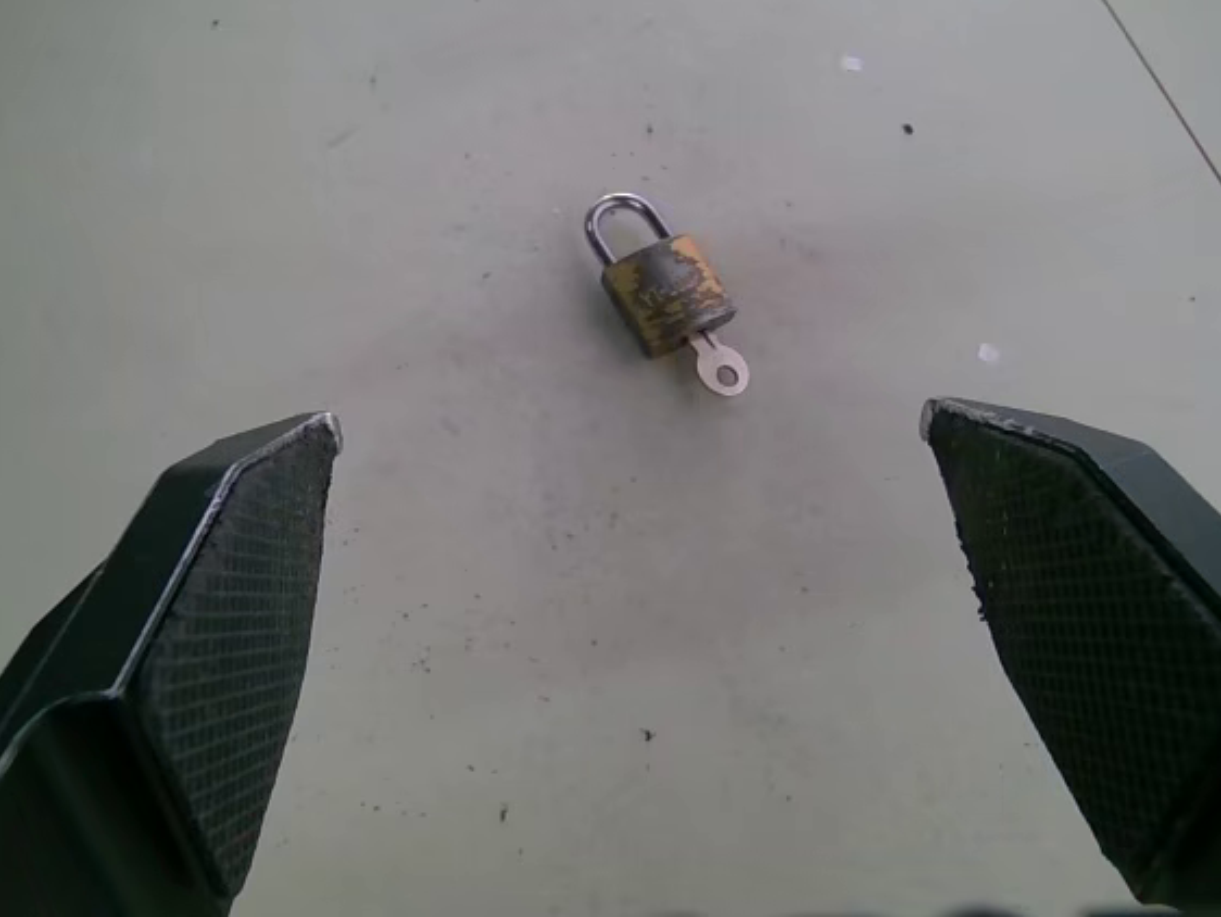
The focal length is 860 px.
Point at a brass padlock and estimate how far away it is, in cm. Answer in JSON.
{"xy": [672, 303], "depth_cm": 20.1}
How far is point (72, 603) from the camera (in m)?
0.062
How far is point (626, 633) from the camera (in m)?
0.179
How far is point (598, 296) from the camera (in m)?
0.211
